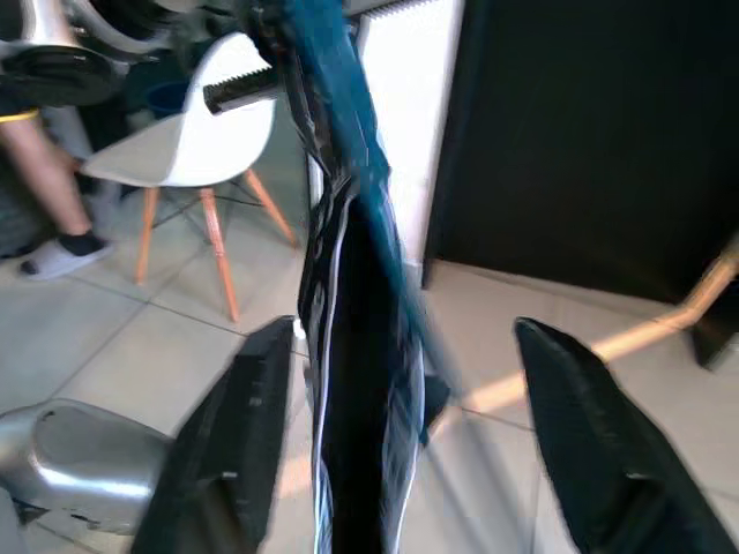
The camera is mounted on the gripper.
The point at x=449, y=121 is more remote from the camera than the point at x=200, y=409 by 94 cm.
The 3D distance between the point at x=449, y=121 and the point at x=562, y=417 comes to 100 cm.
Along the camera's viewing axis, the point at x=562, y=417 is 9 cm out.
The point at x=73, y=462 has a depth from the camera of 37 cm.
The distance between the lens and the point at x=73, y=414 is 39 cm.
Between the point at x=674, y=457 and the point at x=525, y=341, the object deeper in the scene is the point at x=525, y=341.
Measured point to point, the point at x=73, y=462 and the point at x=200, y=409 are 38 cm apart.
